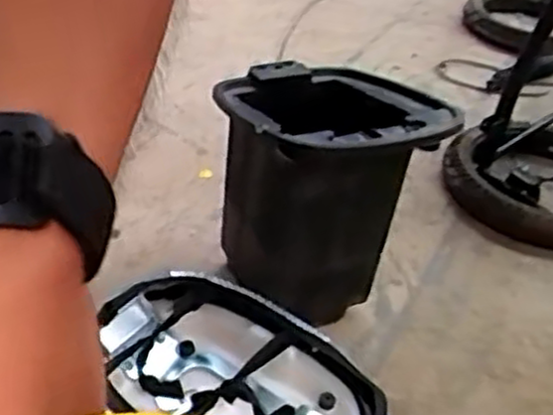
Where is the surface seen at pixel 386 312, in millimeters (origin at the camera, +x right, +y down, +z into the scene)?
(162, 154, 1115)

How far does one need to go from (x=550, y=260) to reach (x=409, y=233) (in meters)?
0.22

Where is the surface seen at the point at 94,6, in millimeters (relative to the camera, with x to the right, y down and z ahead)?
(-60, -66, 248)

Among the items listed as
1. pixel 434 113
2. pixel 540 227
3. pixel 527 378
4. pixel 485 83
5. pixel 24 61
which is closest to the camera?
pixel 24 61

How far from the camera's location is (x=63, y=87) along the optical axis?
238 millimetres

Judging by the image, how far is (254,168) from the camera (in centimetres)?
95.9

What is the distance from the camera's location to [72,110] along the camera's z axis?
0.785 feet

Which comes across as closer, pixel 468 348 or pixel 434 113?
pixel 434 113

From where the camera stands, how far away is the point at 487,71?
1.48 m

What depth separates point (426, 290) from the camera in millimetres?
1138

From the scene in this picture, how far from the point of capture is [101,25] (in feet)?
0.82

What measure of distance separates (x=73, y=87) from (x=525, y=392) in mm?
968

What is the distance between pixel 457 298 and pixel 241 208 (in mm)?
363

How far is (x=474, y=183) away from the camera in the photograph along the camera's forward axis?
124.8 centimetres

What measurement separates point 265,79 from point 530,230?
1.659 feet

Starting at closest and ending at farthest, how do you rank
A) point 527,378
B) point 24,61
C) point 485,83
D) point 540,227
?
1. point 24,61
2. point 527,378
3. point 540,227
4. point 485,83

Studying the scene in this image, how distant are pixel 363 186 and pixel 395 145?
0.260ft

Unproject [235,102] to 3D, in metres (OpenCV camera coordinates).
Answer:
(-0.050, -0.130, 0.934)

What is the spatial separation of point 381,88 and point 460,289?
36.7 cm

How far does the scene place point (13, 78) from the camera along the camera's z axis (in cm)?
23.6

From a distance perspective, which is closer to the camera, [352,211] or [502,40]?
[352,211]

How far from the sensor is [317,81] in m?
1.00

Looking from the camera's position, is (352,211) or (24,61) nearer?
(24,61)
